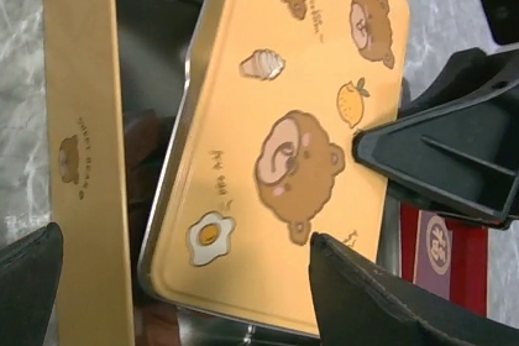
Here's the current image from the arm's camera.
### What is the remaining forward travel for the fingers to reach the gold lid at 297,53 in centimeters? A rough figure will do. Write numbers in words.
Ten centimetres

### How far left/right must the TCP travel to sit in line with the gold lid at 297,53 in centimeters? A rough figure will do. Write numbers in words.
Five centimetres right

